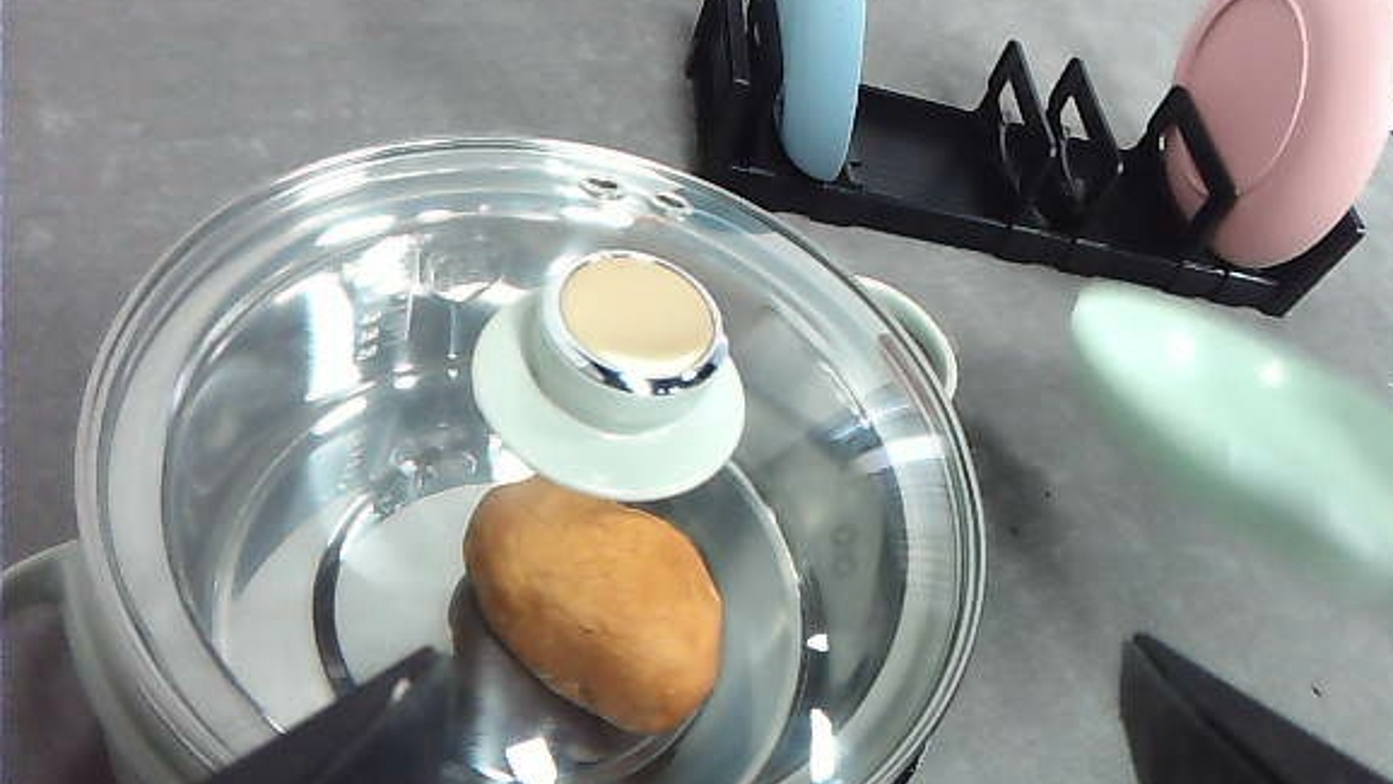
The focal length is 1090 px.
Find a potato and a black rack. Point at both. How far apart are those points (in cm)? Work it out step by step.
Potato: at (596, 589), depth ≈ 32.8 cm
Black rack: at (994, 179), depth ≈ 69.4 cm
Difference in the image plane ≈ 27.0 cm
Depth difference = 69.4 - 32.8 = 36.6 cm
Total distance = √(difference in the image plane² + depth difference²) = √(27.0² + 36.6²) = 45.5 cm
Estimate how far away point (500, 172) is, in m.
0.362
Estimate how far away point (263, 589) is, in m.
0.351
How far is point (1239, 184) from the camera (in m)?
0.661
